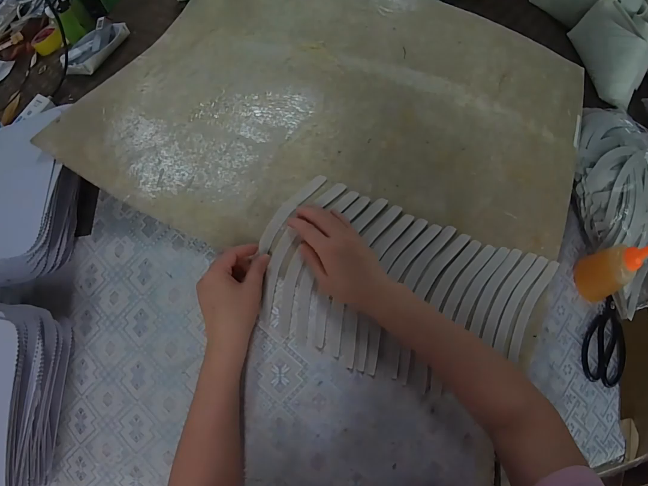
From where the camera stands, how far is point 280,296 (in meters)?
0.460

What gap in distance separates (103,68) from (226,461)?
32.22 inches

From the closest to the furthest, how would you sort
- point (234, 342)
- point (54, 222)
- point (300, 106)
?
point (234, 342) → point (54, 222) → point (300, 106)

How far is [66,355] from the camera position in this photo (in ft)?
1.329

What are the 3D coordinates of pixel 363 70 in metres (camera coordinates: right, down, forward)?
(0.074, -0.282, 0.558)

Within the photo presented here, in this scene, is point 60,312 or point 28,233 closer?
point 28,233

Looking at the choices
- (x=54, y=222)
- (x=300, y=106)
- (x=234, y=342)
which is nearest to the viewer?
(x=234, y=342)

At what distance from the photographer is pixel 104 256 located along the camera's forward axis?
480mm

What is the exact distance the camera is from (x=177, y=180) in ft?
1.616

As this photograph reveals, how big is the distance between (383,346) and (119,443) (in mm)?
371

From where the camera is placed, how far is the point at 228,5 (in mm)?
632

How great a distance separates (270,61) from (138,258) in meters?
0.400

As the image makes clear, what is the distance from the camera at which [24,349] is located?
31.1cm

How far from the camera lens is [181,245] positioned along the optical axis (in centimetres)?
48.5

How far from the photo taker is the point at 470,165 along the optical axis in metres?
0.514

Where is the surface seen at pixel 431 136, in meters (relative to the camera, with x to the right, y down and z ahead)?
(0.165, -0.162, 0.526)

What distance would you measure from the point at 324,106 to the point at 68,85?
61.5cm

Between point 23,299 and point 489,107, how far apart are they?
32.50 inches

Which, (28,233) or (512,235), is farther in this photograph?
(512,235)

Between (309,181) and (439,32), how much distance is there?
362 mm

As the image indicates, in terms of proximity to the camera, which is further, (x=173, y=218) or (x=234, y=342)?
(x=173, y=218)

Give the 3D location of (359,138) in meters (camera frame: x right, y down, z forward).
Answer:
(0.056, -0.156, 0.539)

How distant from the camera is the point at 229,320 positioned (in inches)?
15.10
